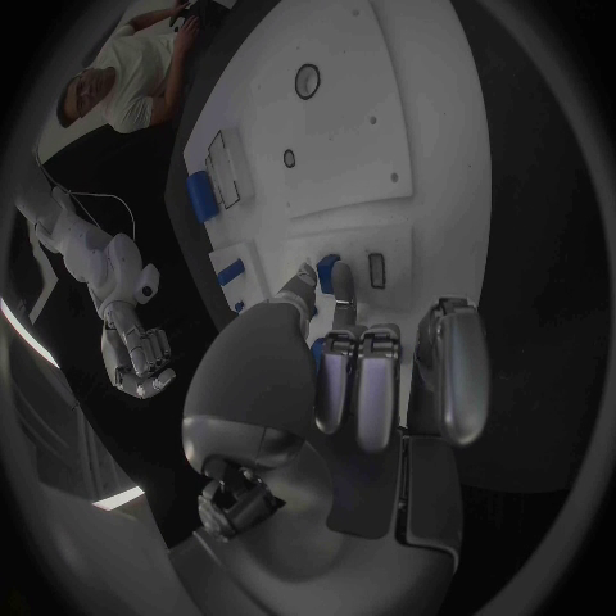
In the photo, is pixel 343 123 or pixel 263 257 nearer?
pixel 343 123

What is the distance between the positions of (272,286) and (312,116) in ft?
0.561

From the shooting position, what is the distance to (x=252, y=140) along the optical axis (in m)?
0.138

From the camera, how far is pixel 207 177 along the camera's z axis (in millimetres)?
195

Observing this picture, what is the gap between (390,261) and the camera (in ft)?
0.374

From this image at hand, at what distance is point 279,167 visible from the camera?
5.12 inches

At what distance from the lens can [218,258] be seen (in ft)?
0.891

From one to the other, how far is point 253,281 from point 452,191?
23.0cm

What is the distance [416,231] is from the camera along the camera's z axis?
10.1cm

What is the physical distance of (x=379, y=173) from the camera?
0.091 meters

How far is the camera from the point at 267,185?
15.7cm

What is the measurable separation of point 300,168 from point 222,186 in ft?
0.387

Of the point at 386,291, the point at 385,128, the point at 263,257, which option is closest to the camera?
the point at 385,128

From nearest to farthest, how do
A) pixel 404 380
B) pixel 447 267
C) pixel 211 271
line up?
1. pixel 447 267
2. pixel 404 380
3. pixel 211 271

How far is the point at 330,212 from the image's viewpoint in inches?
5.24

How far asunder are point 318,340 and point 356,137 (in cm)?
17.4

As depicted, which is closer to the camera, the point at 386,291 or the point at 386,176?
the point at 386,176

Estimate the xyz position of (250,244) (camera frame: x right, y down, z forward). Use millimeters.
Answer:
(-77, -67, 209)

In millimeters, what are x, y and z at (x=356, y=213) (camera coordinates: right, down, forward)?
(34, -58, 121)

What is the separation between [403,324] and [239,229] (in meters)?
0.221

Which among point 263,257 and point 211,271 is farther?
point 211,271

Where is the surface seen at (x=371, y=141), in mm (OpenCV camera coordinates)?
(37, -82, 83)

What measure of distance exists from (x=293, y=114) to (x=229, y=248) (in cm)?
17.9
